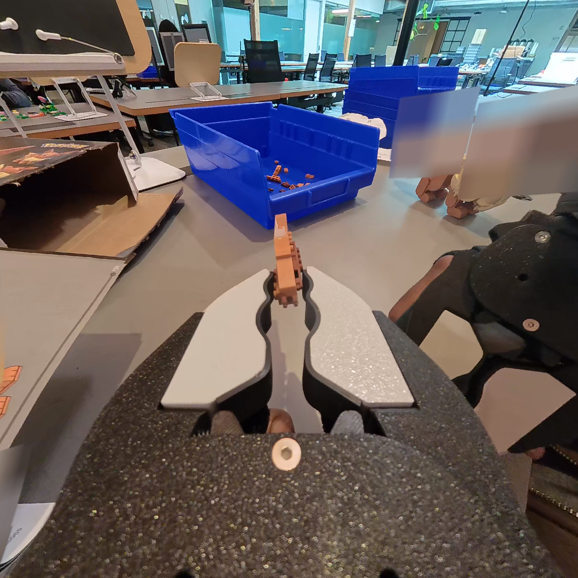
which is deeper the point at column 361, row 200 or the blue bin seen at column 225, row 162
point at column 361, row 200
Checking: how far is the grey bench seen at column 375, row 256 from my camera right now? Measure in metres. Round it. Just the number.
0.30
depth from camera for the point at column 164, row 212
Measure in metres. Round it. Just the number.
0.32
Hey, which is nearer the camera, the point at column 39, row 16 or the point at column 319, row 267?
point at column 319, row 267
